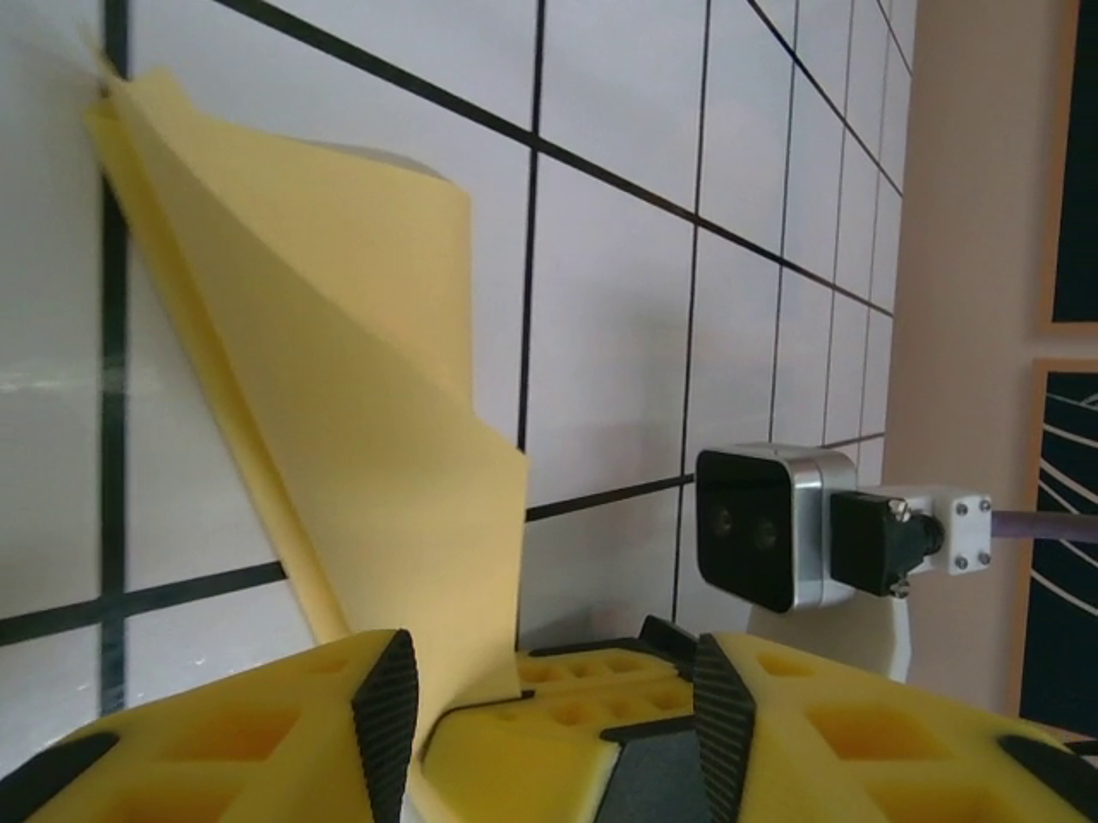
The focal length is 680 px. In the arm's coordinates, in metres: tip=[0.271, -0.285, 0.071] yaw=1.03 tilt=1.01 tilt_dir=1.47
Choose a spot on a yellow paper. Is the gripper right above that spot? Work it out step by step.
Yellow paper: at (311, 264)
Where the gripper would land: (289, 577)
Error right in the picture ≈ 0.005 m
Error up in the picture ≈ 0.059 m
Picture right, in the arm's axes = (cos(yaw), sin(yaw)) = (cos(1.03), sin(1.03)) = (0.515, 0.857)
Picture up, in the arm's axes = (-sin(yaw), cos(yaw)) = (-0.857, 0.515)
Move = error right · picture right + error up · picture up = 0.005 · (0.515, 0.857) + 0.059 · (-0.857, 0.515) = (-0.048, 0.035) m
Goal = tip + move = (0.271, -0.285) + (-0.048, 0.035) = (0.223, -0.250) m
Length of the move = √((-0.048)² + 0.035²) = 0.059 m
Lined up (within 0.02 m)? 0.059 ≥ 0.02, so no
